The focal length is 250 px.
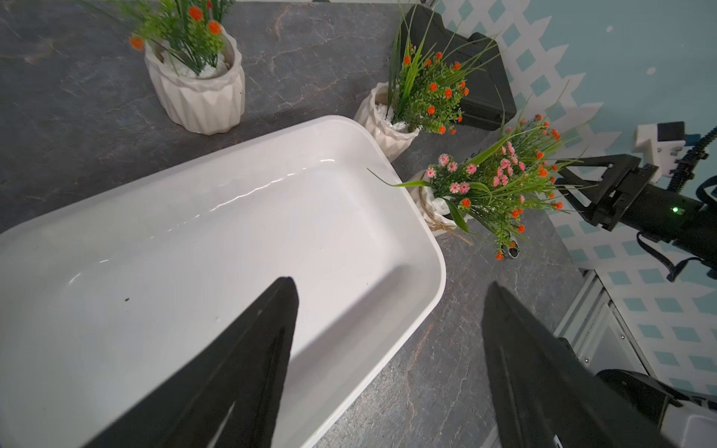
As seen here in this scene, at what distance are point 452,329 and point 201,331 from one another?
12.61 inches

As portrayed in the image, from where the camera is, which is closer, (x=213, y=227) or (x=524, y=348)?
(x=524, y=348)

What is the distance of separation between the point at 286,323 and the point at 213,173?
224mm

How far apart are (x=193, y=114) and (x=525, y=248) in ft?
1.937

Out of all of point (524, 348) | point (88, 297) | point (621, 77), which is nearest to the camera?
point (524, 348)

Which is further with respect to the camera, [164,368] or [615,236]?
[615,236]

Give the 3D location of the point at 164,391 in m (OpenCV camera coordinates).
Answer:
(-0.040, 0.034, 0.052)

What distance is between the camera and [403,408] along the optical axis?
12.06 inches

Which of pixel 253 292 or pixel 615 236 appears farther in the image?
pixel 615 236

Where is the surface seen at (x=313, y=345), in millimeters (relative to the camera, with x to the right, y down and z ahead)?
(-51, 135, 283)

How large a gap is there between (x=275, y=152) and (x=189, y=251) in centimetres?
13.4

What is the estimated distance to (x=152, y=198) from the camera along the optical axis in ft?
0.754

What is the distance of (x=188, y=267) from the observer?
258 millimetres

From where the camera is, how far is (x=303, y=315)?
289 millimetres

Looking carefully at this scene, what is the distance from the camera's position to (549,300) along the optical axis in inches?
18.57

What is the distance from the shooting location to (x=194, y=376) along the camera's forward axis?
5.4 centimetres

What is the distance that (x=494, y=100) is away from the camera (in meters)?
0.501

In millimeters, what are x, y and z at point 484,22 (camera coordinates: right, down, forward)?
(279, -408, 555)

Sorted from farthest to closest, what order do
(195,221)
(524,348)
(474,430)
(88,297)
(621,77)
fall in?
(621,77), (474,430), (195,221), (88,297), (524,348)

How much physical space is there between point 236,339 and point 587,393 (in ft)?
0.265

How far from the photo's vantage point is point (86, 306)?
0.712 feet

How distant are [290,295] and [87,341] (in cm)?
24.4

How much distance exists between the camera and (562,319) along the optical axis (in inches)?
18.34
